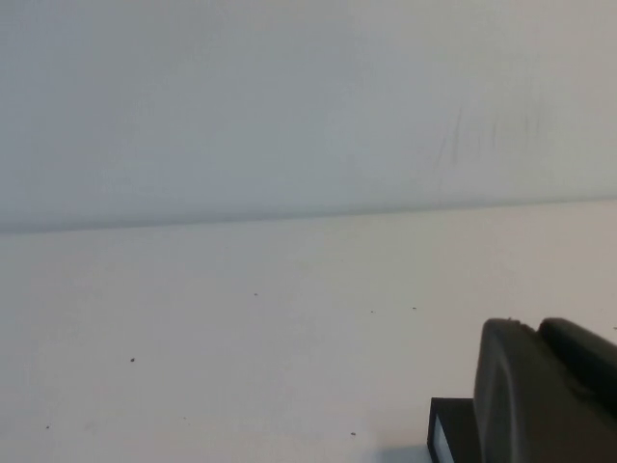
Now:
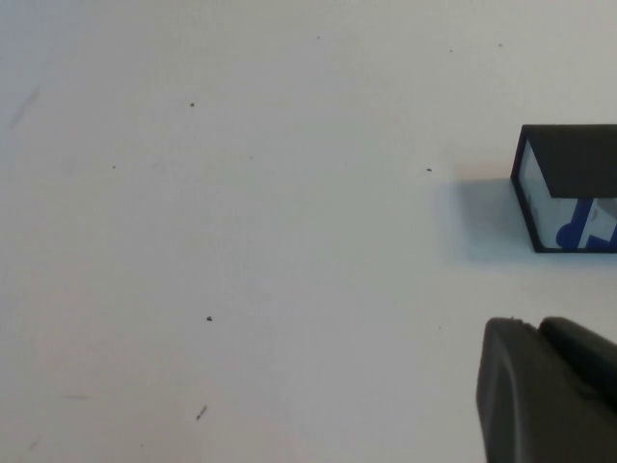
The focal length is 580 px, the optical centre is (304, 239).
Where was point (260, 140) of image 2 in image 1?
[196, 398]
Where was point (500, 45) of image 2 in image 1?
[414, 309]
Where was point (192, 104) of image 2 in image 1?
[132, 360]
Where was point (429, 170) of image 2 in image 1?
[353, 434]
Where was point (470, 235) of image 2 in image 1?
out of view
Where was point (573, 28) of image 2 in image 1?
[474, 295]
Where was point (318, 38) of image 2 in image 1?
[256, 295]
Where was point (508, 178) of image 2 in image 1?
[425, 445]
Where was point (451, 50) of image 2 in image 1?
[372, 312]
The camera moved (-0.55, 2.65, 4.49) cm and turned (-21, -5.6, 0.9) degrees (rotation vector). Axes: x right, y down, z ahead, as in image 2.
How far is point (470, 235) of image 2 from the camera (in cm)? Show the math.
Match in image 1: out of view, so can't triangulate
Depth ≈ 34.6 cm
